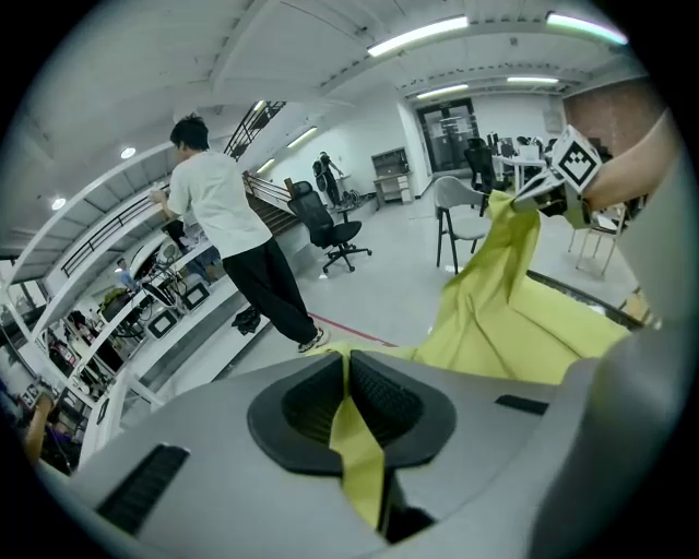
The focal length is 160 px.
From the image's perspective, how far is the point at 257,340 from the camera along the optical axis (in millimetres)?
1466

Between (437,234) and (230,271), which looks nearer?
(230,271)

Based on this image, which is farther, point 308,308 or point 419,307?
point 308,308

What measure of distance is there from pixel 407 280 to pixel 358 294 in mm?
486

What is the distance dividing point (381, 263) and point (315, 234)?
84.4cm

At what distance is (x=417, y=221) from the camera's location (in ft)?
8.345

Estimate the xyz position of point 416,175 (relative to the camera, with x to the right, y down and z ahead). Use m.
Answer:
(1.637, -2.318, 3.320)

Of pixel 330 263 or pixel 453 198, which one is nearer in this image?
pixel 453 198

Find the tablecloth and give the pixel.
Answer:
[359, 453]

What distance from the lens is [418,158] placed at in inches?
139.42

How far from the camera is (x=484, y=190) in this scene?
179.0cm

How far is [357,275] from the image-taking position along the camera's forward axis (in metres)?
1.829

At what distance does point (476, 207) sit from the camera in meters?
2.243

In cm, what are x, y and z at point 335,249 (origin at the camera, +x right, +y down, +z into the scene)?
(-16.6, -39.5, 255.5)

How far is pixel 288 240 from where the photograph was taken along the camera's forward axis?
3.095 meters

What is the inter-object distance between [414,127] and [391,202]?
2304mm

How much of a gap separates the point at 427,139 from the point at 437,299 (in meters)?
5.946

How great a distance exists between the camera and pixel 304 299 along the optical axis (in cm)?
178.4
